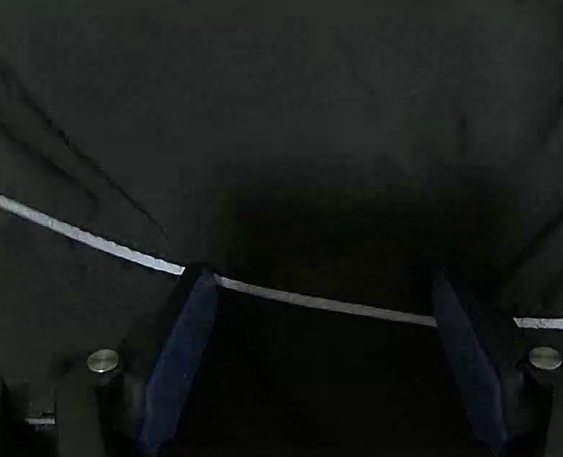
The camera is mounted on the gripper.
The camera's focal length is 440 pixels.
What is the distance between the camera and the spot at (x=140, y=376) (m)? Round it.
0.08 m
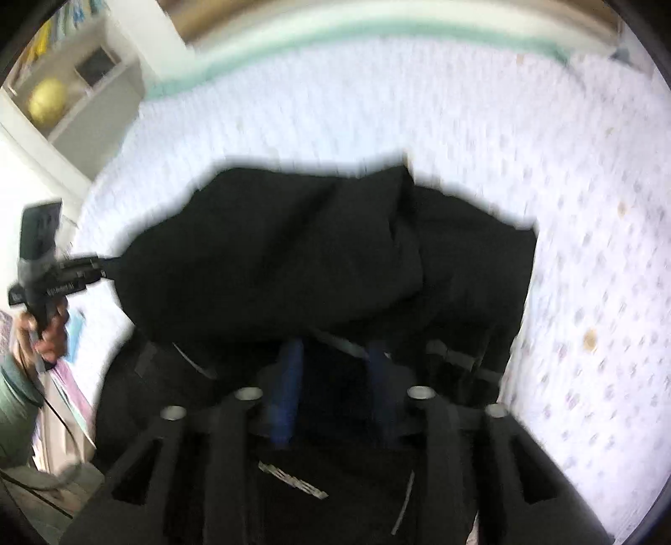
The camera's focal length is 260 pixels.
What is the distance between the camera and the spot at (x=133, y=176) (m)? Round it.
0.59 m
